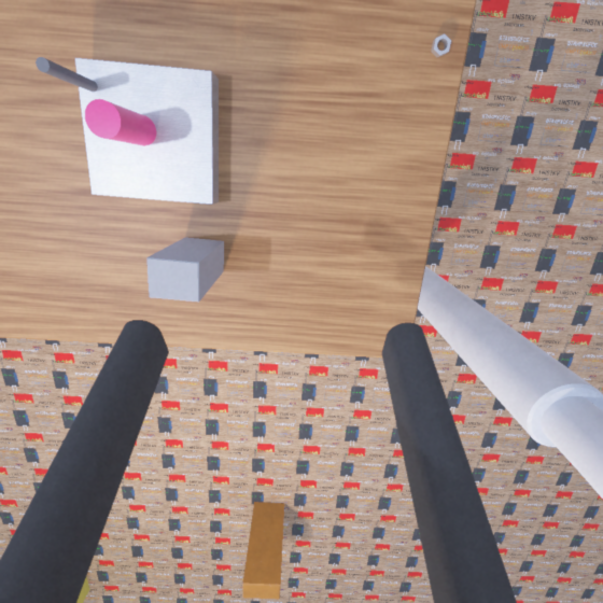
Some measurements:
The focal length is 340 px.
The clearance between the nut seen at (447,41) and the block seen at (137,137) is 18.2 cm.
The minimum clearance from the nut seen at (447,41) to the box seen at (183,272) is 24.6 cm.
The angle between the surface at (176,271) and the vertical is 90 degrees.
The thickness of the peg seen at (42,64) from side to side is 0.9 cm.
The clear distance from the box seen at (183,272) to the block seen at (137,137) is 3.6 cm.
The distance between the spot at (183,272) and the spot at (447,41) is 28.5 cm.
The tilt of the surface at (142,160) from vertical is 90 degrees.
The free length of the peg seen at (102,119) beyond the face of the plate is 6.1 cm.
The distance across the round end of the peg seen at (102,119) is 2.4 cm.
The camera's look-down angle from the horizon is 70 degrees.
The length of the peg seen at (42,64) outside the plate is 5.6 cm.
